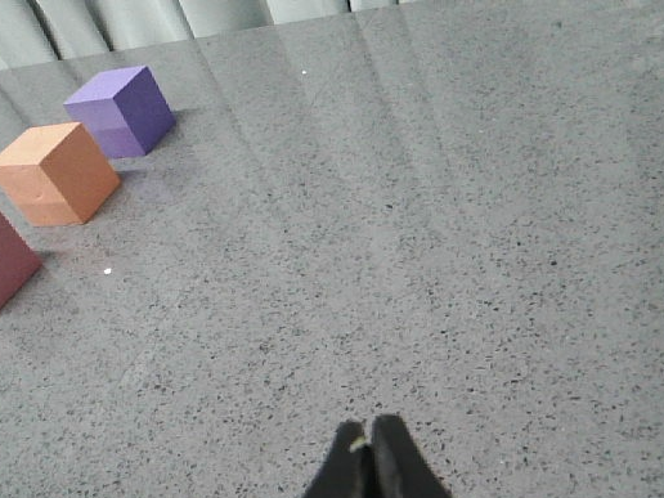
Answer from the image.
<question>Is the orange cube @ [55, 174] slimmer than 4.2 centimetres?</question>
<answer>No.</answer>
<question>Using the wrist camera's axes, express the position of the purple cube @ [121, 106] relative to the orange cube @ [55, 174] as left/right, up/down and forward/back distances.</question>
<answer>2.7 centimetres to the right, 7.2 centimetres up, 6.3 centimetres forward.</answer>
